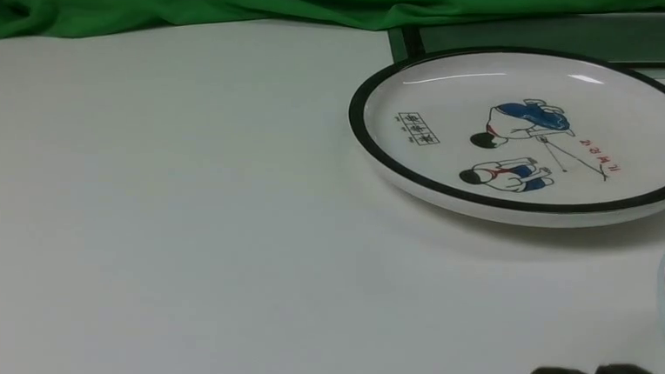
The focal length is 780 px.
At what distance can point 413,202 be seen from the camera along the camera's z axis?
40.7cm

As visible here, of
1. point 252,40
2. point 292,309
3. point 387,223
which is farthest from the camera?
point 252,40

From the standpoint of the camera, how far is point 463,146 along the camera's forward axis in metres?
0.44

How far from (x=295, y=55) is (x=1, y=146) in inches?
8.42

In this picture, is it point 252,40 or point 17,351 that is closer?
point 17,351

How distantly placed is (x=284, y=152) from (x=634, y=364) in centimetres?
21.9

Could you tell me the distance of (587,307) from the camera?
340 millimetres

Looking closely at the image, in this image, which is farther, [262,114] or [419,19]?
[419,19]

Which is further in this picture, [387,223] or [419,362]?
[387,223]

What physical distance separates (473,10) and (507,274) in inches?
11.89

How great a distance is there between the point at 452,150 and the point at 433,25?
19.4 cm

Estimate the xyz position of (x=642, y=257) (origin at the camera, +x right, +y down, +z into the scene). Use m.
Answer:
(0.142, 0.033, 0.370)

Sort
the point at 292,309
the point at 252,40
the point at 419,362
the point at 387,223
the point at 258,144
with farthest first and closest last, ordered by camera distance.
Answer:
the point at 252,40
the point at 258,144
the point at 387,223
the point at 292,309
the point at 419,362

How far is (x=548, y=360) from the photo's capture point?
31.2 centimetres

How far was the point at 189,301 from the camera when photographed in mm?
338

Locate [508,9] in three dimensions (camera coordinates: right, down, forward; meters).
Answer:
(0.131, -0.133, 0.609)

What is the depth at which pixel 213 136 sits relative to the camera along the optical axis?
46.3 cm

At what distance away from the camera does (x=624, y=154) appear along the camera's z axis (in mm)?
434

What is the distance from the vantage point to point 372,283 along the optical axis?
13.81 inches

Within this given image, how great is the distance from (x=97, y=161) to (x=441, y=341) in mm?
226

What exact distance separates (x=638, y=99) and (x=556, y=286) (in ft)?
0.56

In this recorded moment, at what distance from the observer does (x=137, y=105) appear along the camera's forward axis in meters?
0.50

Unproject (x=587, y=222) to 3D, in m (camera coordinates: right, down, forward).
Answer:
(0.114, 0.016, 0.362)
